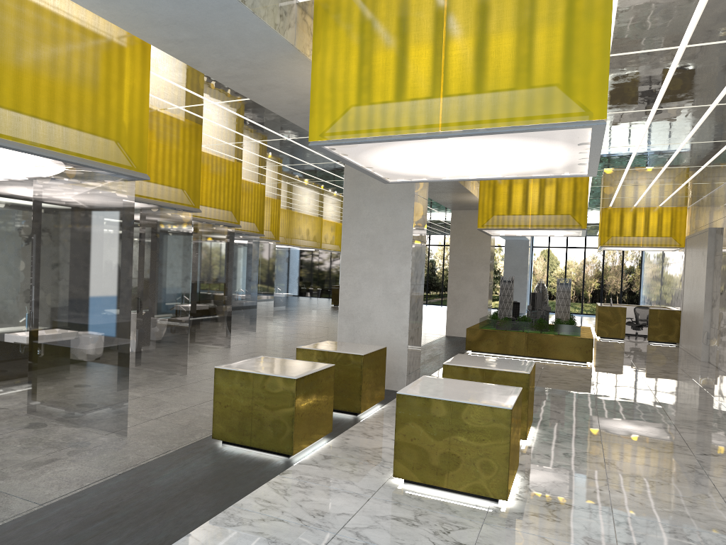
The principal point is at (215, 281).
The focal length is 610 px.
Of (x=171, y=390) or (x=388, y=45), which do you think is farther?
(x=171, y=390)

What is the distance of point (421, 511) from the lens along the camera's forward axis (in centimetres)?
668

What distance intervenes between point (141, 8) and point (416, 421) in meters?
5.70

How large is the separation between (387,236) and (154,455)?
7836 millimetres

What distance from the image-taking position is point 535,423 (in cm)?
1094

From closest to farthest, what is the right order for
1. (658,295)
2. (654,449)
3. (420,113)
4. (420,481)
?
1. (420,113)
2. (420,481)
3. (654,449)
4. (658,295)

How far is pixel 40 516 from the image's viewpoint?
6.15 metres

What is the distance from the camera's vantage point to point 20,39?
22.7 feet

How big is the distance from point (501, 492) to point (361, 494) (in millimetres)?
1551

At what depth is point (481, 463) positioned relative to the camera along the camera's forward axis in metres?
6.96

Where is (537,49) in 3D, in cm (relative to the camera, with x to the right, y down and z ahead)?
(326, -235, 611)

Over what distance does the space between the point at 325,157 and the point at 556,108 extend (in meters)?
11.9

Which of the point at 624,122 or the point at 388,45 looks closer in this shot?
the point at 388,45

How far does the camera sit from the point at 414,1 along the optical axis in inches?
265

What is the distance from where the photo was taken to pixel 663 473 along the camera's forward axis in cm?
834

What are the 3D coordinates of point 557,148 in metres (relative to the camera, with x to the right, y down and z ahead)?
(4.01, -1.56, 7.10)

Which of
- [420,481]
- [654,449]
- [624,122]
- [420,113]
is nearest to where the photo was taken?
[420,113]

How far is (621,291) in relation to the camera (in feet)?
144

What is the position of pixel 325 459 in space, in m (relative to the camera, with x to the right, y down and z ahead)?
(1.50, 2.46, 8.37)

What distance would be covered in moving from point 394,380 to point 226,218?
24.6 feet

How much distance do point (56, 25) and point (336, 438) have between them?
7057 millimetres

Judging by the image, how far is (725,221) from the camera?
1916cm
